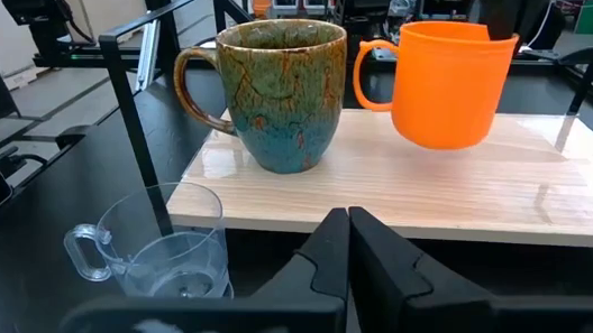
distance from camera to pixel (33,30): 0.690 meters
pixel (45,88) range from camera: 2.923 meters
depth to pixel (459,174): 0.315 meters
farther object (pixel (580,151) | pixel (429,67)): pixel (580,151)
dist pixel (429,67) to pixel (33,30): 0.752 meters
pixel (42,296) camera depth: 0.275 meters
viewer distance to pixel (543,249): 0.292 meters
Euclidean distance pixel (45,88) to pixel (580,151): 3.494 meters
